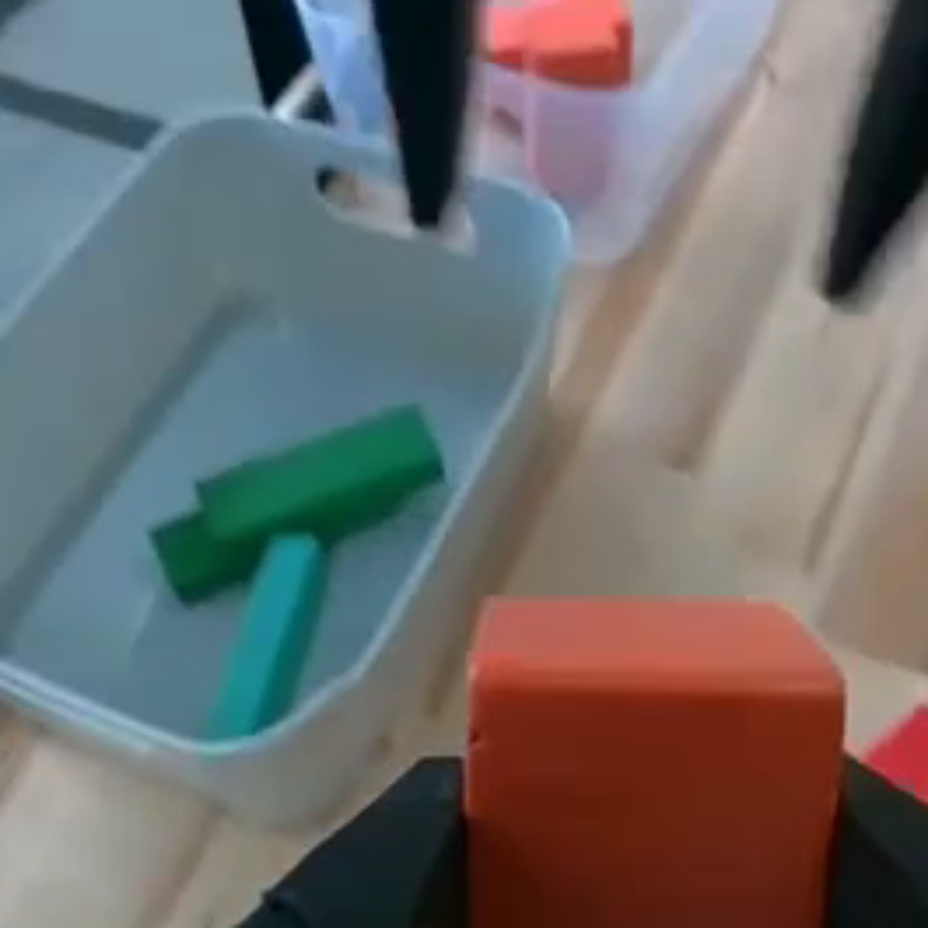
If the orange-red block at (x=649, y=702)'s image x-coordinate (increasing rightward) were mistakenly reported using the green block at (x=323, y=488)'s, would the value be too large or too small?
Too small.
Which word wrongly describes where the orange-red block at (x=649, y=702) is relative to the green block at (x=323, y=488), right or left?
Left.
